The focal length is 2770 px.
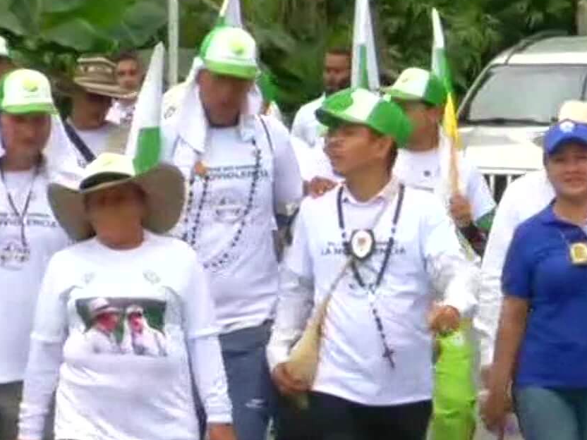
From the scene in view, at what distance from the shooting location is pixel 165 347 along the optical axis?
8.21 meters

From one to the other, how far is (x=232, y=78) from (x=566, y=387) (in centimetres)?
156

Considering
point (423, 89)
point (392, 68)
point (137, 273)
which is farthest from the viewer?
point (392, 68)

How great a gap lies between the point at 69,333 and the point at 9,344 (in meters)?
0.97

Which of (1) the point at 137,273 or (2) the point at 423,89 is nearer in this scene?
(1) the point at 137,273

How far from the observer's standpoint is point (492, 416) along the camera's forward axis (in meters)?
9.17

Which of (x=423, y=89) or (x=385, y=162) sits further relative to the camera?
(x=423, y=89)

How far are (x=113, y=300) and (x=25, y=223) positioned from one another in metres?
1.18

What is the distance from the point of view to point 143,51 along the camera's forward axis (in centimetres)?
2017

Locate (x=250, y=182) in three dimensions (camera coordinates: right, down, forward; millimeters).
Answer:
(-149, -127, 9511)

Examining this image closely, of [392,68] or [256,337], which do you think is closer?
[256,337]

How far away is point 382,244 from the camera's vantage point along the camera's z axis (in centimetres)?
880

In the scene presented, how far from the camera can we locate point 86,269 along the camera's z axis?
27.1 feet

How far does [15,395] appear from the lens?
9.30 metres

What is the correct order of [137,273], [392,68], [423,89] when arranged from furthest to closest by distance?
1. [392,68]
2. [423,89]
3. [137,273]

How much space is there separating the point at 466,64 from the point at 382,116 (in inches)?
724

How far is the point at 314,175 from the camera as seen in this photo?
35.3ft

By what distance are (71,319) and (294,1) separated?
16.2 meters

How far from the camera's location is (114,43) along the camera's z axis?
19.9 meters

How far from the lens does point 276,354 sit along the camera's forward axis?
888 centimetres

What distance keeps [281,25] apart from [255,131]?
47.9 feet

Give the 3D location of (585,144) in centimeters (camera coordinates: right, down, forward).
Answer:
(94, -24, 899)

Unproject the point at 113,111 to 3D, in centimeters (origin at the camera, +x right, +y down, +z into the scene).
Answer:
(-76, -46, 1173)
